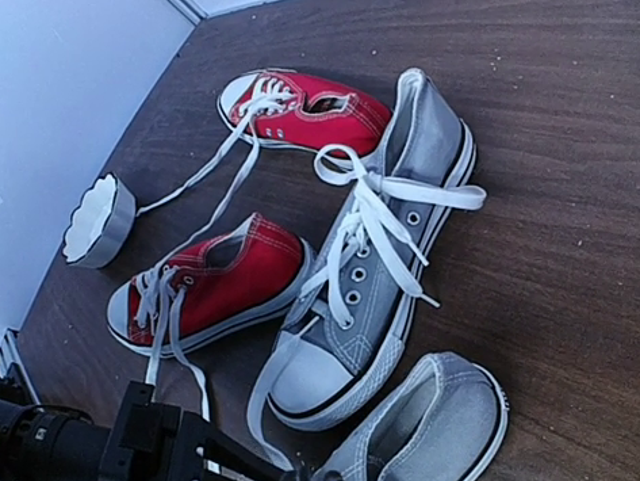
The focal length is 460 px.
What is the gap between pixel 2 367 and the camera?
2.203 ft

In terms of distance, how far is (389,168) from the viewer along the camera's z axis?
303 millimetres

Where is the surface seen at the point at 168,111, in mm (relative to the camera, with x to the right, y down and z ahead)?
(-239, -204, 683)

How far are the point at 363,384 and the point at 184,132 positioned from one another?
470 millimetres

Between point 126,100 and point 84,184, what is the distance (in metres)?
0.179

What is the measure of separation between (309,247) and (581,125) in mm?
229

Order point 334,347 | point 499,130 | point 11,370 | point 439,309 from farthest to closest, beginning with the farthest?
point 11,370 → point 499,130 → point 439,309 → point 334,347

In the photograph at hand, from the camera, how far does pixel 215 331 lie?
14.87 inches

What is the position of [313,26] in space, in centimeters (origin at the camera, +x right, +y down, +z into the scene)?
(-0.7, -27.5, 54.9)

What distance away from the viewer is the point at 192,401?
0.383 m

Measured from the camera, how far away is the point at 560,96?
30.8 centimetres

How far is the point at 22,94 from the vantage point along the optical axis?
2.142 ft

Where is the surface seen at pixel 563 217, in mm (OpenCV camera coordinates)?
(159, -15, 272)

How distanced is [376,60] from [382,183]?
231mm

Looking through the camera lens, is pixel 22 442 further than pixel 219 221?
No

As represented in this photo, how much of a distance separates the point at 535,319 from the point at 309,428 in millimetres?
157

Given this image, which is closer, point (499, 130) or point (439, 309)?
point (439, 309)

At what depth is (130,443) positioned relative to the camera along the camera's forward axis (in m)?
0.176

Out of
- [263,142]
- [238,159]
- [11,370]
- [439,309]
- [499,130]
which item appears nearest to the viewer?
[439,309]

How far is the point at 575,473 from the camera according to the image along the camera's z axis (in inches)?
8.00

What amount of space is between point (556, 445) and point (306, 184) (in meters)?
0.300

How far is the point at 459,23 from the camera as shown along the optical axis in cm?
40.4

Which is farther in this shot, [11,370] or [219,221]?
[11,370]
